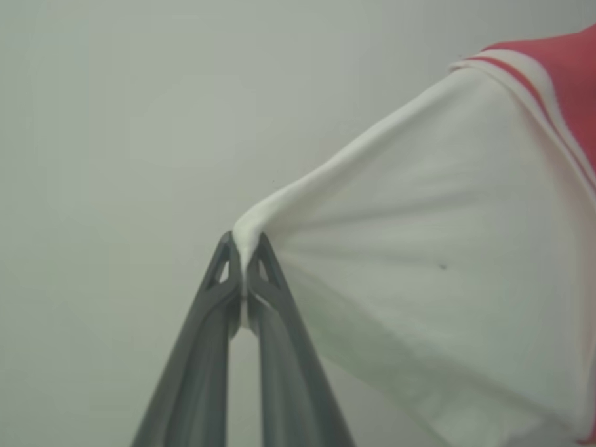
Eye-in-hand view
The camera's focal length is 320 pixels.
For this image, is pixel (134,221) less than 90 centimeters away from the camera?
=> yes
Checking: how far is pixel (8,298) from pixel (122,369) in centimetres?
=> roughly 20.0 centimeters
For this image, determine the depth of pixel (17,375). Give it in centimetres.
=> roughly 42.4 centimeters
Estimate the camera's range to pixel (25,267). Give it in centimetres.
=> roughly 41.3 centimeters
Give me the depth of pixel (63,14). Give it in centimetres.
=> roughly 38.8 centimeters
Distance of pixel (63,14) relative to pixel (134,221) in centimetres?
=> roughly 30.8 centimeters
